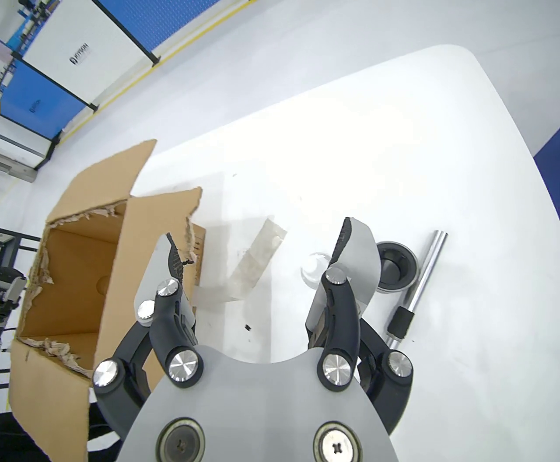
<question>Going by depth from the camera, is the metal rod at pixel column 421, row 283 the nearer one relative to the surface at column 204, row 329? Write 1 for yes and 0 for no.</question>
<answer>1</answer>
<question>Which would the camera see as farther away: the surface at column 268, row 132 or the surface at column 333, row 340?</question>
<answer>the surface at column 268, row 132</answer>
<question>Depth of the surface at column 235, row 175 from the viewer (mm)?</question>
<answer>~439mm</answer>
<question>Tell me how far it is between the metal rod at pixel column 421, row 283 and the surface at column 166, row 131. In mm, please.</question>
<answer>~2168mm</answer>
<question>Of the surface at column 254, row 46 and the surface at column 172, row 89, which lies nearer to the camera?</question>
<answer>the surface at column 254, row 46</answer>
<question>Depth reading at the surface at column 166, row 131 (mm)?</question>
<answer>~1877mm</answer>
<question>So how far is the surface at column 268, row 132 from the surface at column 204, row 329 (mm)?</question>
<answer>~392mm</answer>
